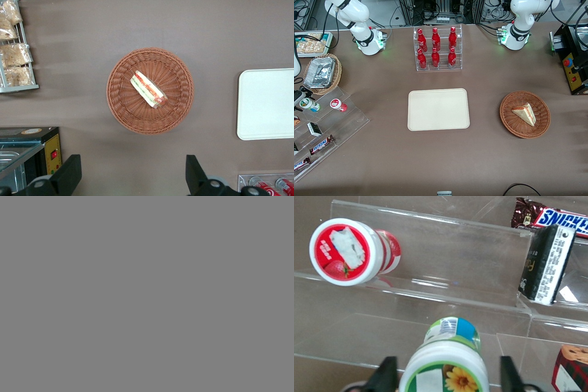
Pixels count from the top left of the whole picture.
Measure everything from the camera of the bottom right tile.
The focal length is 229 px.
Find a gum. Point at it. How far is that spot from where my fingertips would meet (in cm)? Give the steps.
Where the fingertips would meet: pixel (449, 363), depth ~ 15.5 cm
Gum: pixel (445, 385), depth ~ 13.0 cm
Ahead = object depth - fingertip depth = 13.0 - 15.5 = -2.5 cm
Right of the fingertips ~ -0.1 cm
Down from the fingertips ~ 0.4 cm
Total distance = sqrt(ahead**2 + right**2 + down**2) = sqrt((-2.5)**2 + (-0.1)**2 + 0.4**2) = 2.5 cm
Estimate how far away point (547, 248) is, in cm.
21.1
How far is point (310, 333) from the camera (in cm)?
21.5
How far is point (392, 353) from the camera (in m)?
0.218
